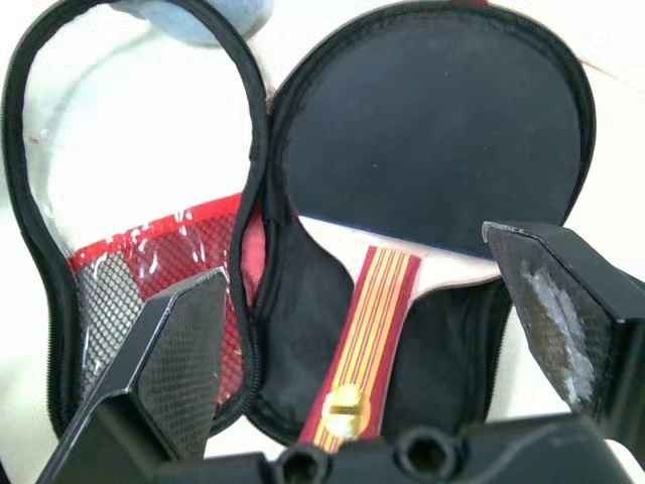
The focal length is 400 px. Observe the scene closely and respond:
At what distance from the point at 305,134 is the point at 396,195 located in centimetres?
6.3

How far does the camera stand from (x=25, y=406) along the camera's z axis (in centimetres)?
20.0

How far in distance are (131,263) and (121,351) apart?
163mm

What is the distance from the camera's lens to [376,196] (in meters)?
0.201

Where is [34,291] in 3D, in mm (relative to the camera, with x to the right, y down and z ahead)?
(-157, 28, 218)

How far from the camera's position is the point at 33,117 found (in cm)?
26.0

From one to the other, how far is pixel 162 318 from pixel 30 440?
7.42 inches

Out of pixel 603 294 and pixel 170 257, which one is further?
pixel 170 257

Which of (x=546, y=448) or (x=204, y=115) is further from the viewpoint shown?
(x=204, y=115)

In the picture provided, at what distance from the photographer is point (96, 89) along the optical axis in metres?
0.262

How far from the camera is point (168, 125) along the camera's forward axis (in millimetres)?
247

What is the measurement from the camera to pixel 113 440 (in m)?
0.059

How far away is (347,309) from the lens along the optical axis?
0.607ft

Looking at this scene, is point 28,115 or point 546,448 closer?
point 546,448

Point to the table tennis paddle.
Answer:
[433, 140]

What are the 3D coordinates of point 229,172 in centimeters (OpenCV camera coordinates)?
(-5.1, -4.0, 22.9)

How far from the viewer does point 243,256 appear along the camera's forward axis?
8.13 inches

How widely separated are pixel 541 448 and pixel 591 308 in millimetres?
31
